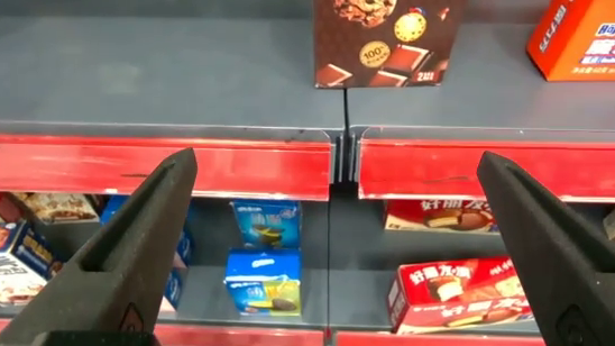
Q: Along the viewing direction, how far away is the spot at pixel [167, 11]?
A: about 339 mm
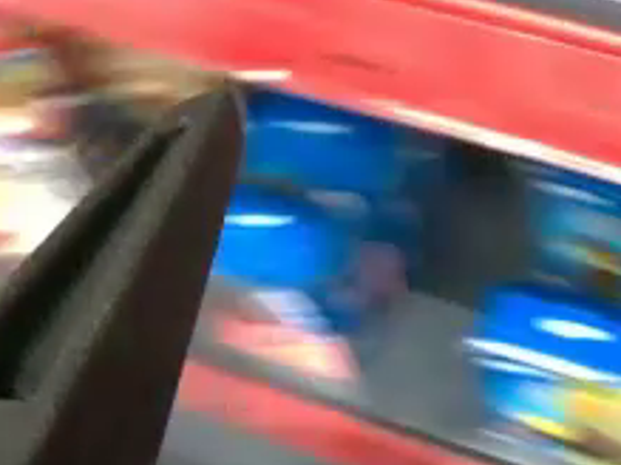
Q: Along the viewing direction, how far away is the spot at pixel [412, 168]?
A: about 581 mm
